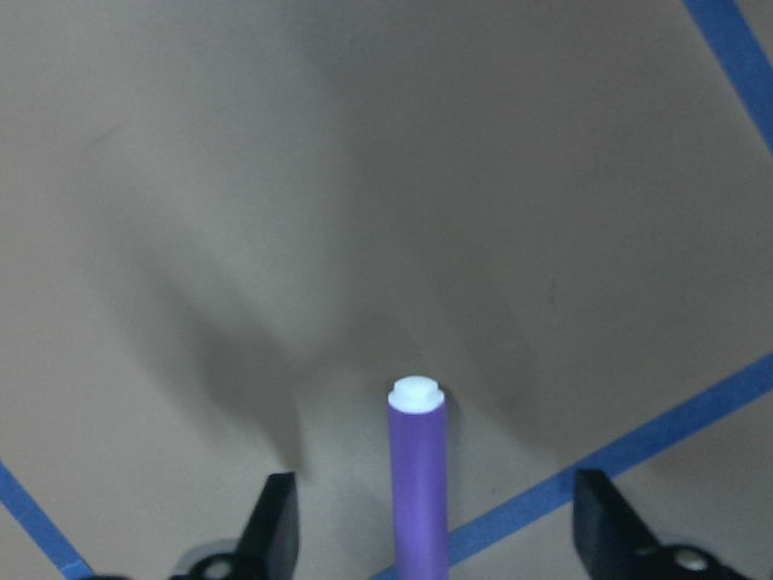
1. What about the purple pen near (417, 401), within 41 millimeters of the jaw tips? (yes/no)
Yes.
